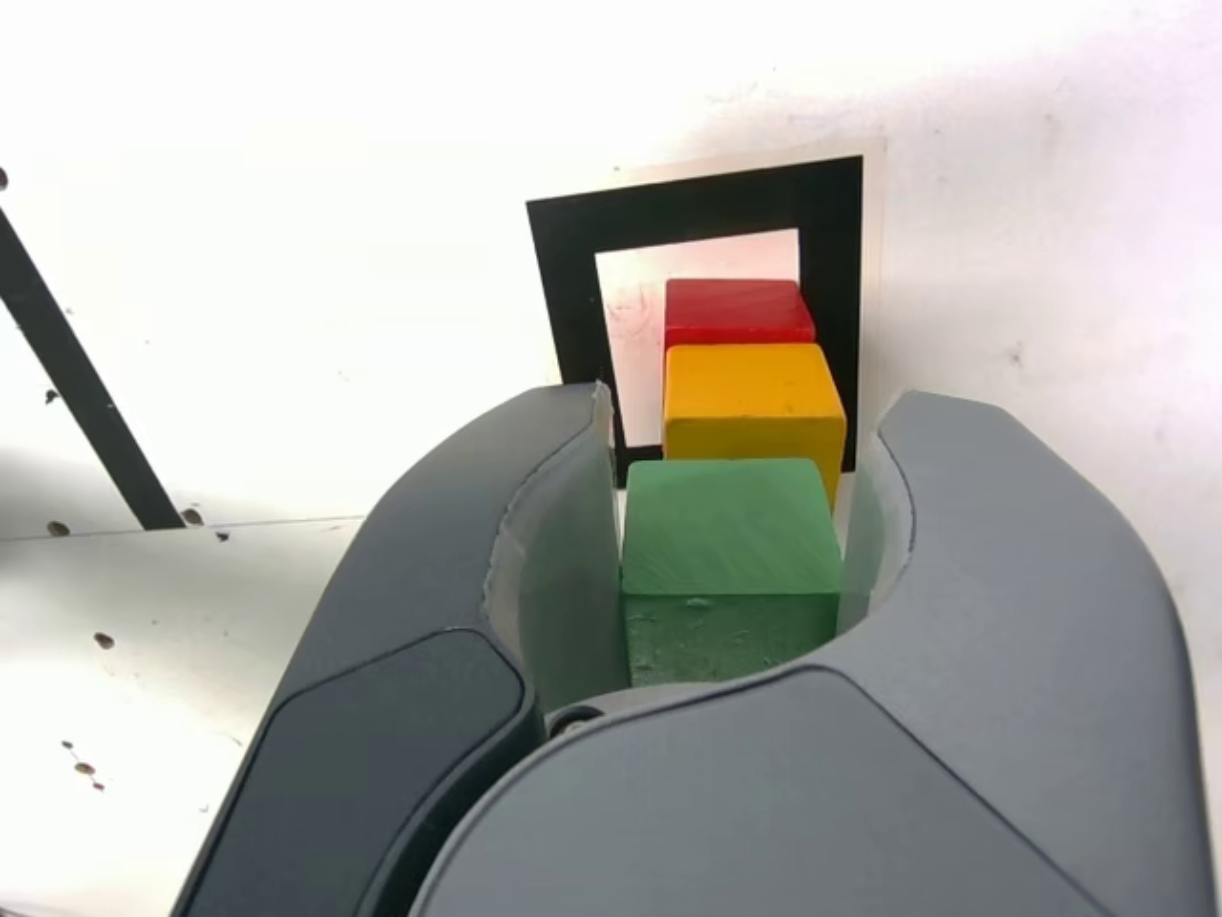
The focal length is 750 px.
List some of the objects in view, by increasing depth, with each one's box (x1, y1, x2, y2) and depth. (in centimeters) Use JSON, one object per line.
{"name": "yellow block", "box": [663, 344, 846, 504], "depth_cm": 17.5}
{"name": "red block", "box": [664, 279, 815, 350], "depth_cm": 21.0}

